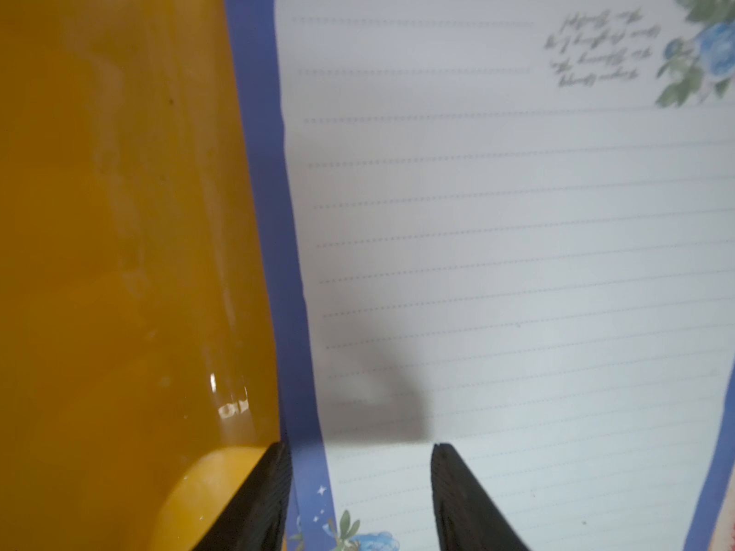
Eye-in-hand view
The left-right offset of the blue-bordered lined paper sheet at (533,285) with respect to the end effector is 2.1 inches to the right.
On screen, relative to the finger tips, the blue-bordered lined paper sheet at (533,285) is higher.
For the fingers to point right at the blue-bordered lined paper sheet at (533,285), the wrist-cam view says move up.
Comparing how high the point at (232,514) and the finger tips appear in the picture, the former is lower.
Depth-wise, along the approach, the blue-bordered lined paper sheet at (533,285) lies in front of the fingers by 0.8 inches.
